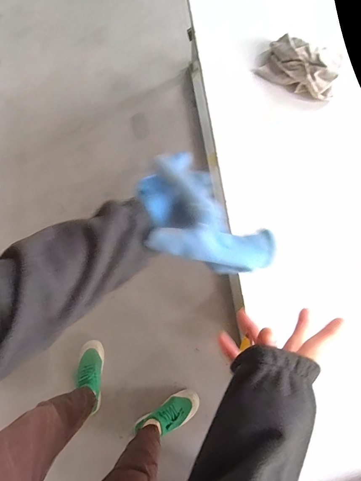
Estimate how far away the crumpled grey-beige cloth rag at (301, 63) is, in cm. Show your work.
Edge pixels: (259, 56), (333, 88)
Actual size ≈ 15.1 cm
Size in pixels = √((333 - 259)² + (88 - 56)²) = 81 px
Focal length ≈ 290 px
Depth = focal length · actual size / size in pixels = 290 · 15.1 / 81 = 54.1 cm
